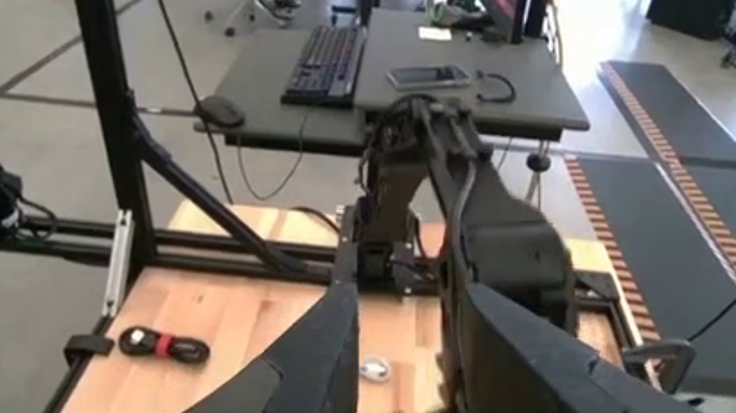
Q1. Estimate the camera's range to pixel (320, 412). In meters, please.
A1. 0.06 m

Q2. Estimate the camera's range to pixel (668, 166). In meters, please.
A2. 3.13 m

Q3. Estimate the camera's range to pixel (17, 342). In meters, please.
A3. 1.78 m

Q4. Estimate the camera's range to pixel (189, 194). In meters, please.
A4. 0.84 m

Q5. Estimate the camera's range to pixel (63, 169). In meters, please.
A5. 2.61 m

